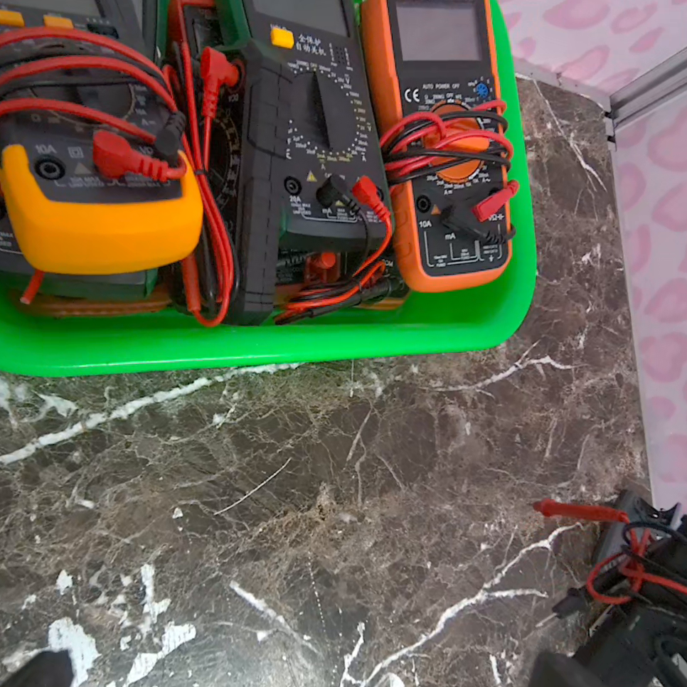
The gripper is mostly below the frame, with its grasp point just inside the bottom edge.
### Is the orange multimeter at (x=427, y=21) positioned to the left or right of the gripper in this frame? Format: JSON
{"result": "right"}

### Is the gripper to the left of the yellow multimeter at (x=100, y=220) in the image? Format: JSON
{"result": false}

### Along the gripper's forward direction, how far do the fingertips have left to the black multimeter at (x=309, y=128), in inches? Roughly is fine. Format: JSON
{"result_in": 9}

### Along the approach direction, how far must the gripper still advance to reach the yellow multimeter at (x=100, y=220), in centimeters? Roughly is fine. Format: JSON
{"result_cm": 10}

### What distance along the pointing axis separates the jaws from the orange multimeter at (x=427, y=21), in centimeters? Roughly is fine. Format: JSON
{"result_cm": 29}

